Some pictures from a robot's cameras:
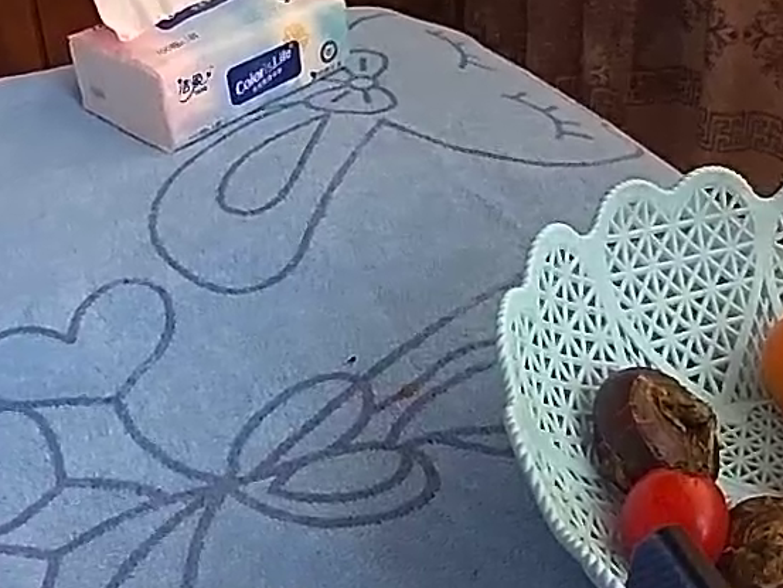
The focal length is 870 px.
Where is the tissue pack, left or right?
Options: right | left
left
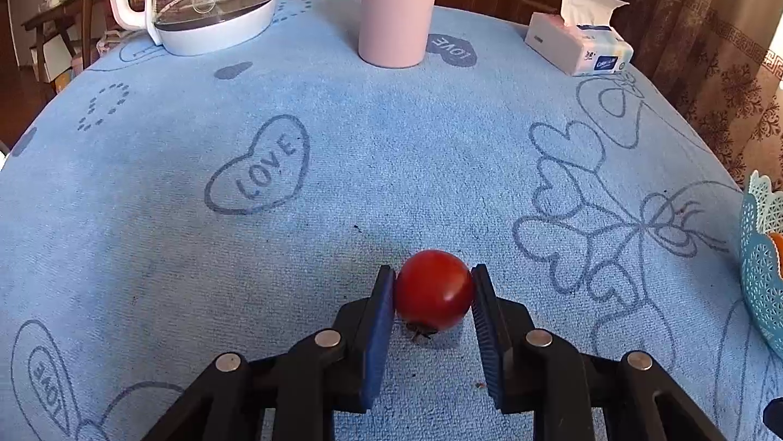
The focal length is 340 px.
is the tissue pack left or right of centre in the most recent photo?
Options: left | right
right
